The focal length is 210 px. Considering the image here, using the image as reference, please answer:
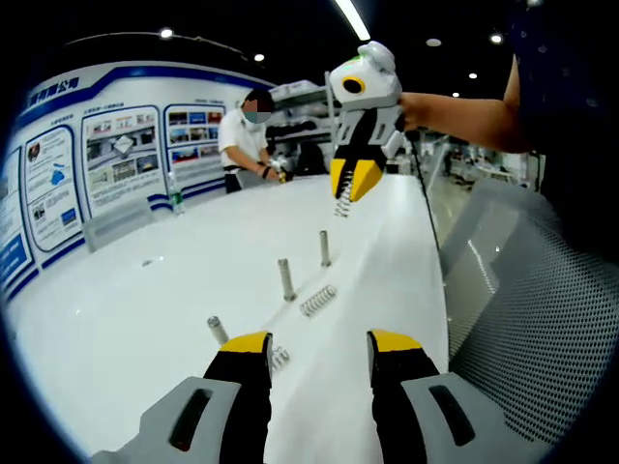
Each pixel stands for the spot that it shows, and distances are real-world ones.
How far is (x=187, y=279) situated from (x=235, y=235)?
213 mm

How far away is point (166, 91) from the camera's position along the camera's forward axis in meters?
1.42

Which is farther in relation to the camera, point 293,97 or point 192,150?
point 293,97

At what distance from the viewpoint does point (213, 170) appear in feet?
7.75

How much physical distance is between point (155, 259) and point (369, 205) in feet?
2.19

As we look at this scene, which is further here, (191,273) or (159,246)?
(159,246)

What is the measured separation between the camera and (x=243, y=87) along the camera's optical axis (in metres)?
2.43

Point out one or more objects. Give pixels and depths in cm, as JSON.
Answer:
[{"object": "person", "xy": [248, 135], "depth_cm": 145.0}]

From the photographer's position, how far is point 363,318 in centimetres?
21.7

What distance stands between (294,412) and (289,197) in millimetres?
860

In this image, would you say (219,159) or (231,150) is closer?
(231,150)

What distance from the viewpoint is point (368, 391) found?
0.430 ft

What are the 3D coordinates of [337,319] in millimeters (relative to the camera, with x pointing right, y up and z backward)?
(26, -94, -220)

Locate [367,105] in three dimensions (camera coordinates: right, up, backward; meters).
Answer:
(0.065, 0.164, -0.212)

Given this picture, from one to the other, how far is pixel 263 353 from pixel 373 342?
54 millimetres

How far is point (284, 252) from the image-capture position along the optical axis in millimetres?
393

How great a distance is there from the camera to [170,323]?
0.21 metres

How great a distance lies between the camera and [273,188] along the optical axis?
1.28 meters
